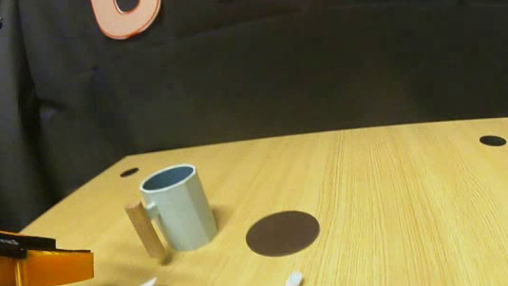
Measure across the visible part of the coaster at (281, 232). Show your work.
Physical size ~ 8.7 cm
Edges: (246, 242), (319, 224)
Size in the image = sqrt((319 - 246)**2 + (242 - 224)**2) = 75 px
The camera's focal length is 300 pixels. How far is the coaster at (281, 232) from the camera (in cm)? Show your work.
Distance from the camera = focal length * physical size / size in the image = 300 * 8.7 / 75 = 34.8 cm
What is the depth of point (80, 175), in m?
0.795
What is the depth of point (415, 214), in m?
0.320
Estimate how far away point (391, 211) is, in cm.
33.8
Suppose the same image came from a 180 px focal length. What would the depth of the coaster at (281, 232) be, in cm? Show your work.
Distance from the camera = focal length * physical size / size in the image = 180 * 8.7 / 75 = 20.9 cm
